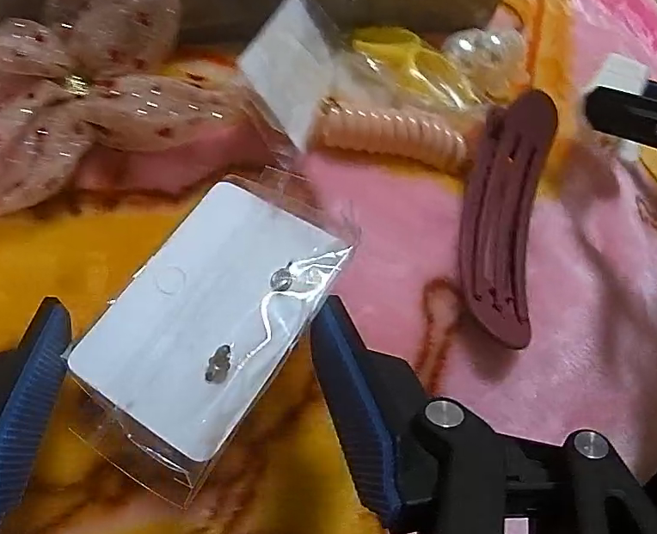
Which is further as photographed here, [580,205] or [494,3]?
[494,3]

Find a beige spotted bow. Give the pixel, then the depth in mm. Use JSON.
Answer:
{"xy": [77, 82], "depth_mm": 159}

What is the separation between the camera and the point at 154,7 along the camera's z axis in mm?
162

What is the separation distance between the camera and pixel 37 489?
110 mm

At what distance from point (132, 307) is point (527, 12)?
368mm

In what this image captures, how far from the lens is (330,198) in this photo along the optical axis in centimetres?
18.5

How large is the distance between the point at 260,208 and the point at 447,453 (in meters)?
0.079

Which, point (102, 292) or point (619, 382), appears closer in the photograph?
point (102, 292)

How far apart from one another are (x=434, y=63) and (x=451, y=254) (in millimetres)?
97

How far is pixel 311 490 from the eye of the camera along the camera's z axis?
13.8cm

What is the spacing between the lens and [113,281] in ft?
0.474

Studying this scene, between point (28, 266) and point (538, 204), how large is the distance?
20.4cm

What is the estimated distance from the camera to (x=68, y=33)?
0.156 m

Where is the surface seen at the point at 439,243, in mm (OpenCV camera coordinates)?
(41, -7, 190)

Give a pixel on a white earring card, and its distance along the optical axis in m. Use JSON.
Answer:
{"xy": [211, 328], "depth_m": 0.113}

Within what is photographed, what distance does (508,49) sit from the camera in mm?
245

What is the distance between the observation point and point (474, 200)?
7.78 inches

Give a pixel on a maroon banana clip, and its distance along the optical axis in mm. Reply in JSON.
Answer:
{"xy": [503, 220], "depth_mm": 196}

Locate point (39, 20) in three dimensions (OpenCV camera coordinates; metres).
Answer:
(-0.103, -0.090, 0.157)

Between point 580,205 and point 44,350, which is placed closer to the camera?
point 44,350

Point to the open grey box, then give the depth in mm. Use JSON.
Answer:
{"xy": [361, 1], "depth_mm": 234}

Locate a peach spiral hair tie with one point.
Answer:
(396, 138)
